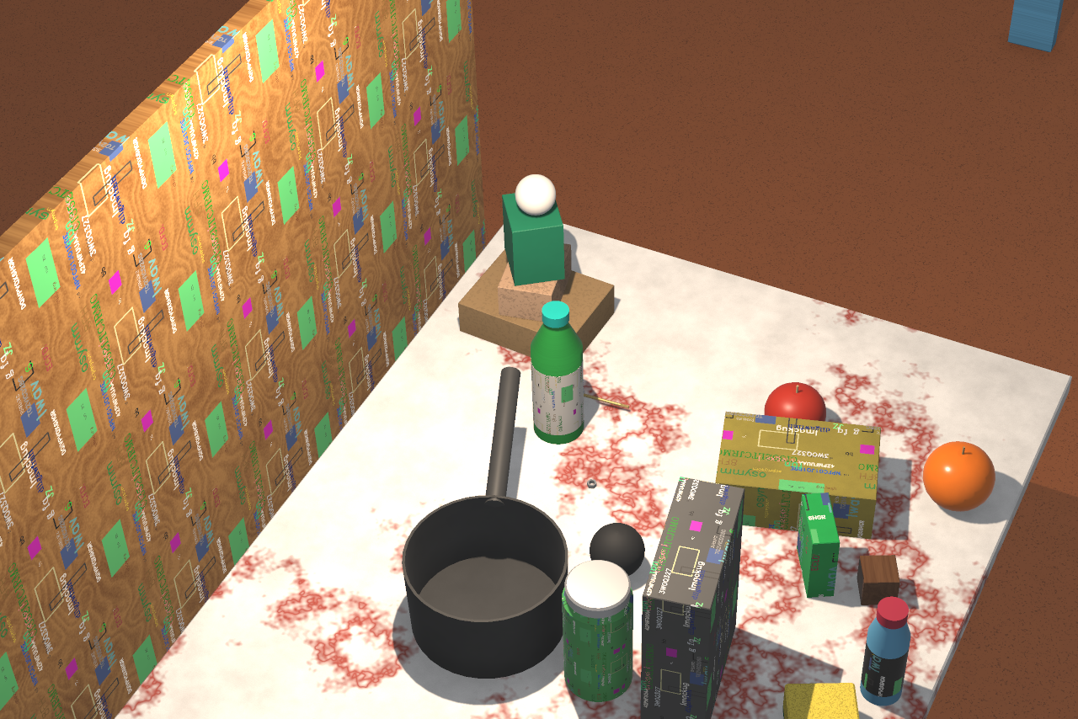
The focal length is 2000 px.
The ball seen at (535,194) lies at roughly 227 cm from the camera.
The depth of pixel (688,31) is 426 cm.
The direct distance between the ball seen at (535,194) and the pot seen at (488,571) works out to 44 cm.
The pot seen at (488,571) sits 214 cm from the camera.
The distance between the lens and the box seen at (818,545) is 205 cm.
